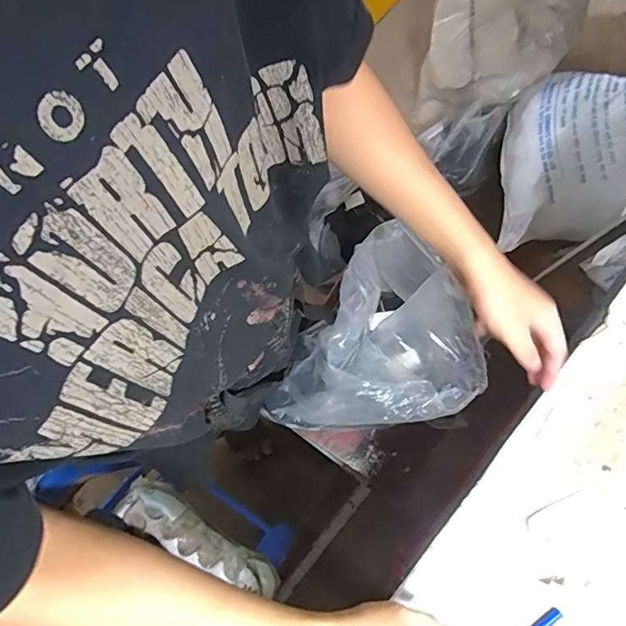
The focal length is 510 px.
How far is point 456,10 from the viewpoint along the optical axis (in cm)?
134.5

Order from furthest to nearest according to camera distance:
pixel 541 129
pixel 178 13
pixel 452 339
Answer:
pixel 541 129, pixel 452 339, pixel 178 13

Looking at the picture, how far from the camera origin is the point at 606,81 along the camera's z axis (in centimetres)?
131.7

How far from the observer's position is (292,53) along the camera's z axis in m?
0.320

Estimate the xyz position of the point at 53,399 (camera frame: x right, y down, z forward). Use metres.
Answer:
(-0.132, 0.044, 0.260)

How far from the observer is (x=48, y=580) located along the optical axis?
32.8cm

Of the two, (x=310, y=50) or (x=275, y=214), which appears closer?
(x=310, y=50)

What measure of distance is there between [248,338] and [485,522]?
33.5cm

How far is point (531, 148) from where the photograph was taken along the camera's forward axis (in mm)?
1312

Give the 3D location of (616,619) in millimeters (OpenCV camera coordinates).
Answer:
(306, 308, 511)

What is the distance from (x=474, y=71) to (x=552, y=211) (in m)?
0.442

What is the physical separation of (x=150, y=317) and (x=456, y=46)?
1382mm

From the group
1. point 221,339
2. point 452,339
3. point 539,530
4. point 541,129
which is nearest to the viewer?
point 221,339

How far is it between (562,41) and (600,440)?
48.54 inches

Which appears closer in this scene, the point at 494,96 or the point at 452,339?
the point at 452,339

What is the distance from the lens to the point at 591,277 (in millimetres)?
1407

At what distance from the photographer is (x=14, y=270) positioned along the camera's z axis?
0.219 metres

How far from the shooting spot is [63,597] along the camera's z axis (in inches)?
12.99

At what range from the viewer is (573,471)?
1.790ft

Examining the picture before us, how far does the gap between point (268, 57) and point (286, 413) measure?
51.6 cm

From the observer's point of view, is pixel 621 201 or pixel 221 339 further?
pixel 621 201

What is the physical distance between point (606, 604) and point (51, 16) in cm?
65.4

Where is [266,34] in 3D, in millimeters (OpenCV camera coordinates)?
(-28, -168, 305)
